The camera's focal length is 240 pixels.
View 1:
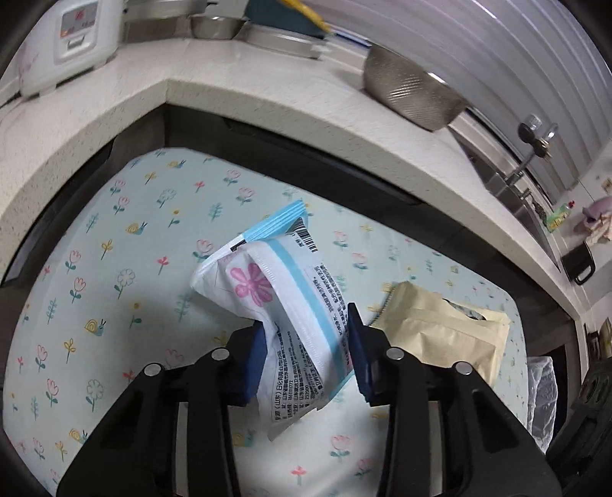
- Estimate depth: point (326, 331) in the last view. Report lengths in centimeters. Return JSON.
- {"answer_cm": 9.8}
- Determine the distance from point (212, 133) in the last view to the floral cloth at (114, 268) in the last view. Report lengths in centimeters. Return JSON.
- {"answer_cm": 21.2}
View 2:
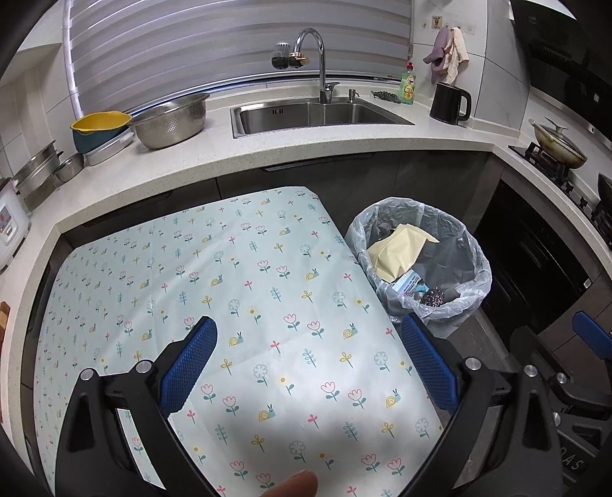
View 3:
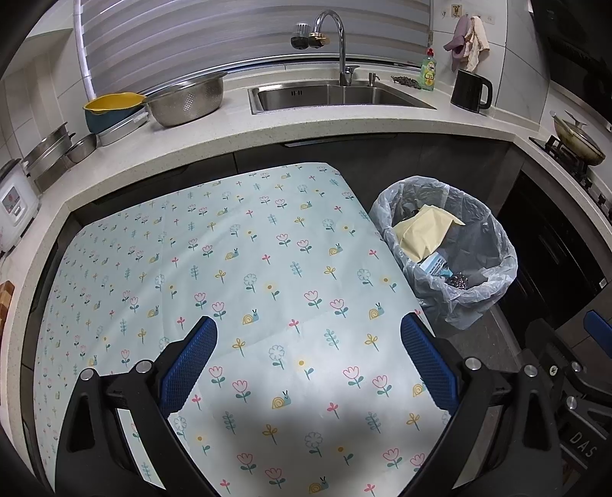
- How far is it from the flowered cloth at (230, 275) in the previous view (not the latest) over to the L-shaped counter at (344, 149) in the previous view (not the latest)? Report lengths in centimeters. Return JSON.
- {"answer_cm": 39.4}
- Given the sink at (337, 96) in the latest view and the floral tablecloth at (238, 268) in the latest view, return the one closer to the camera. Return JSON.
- {"answer": "floral tablecloth"}
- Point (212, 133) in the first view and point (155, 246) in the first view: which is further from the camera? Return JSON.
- {"answer": "point (212, 133) in the first view"}
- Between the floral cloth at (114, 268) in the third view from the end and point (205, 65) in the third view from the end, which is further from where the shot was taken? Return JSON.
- {"answer": "point (205, 65) in the third view from the end"}
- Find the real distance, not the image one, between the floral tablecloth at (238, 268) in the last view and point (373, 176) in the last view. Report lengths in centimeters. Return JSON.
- {"answer_cm": 47.7}
